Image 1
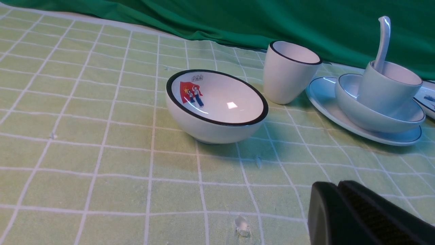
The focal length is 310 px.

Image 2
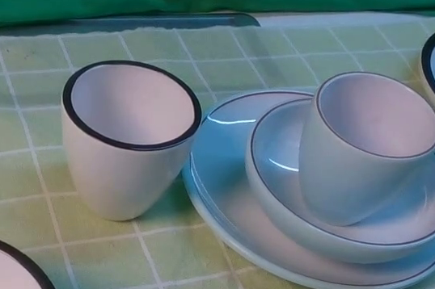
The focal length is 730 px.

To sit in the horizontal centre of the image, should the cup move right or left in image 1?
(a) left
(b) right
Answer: a
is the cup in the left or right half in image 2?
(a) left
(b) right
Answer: a
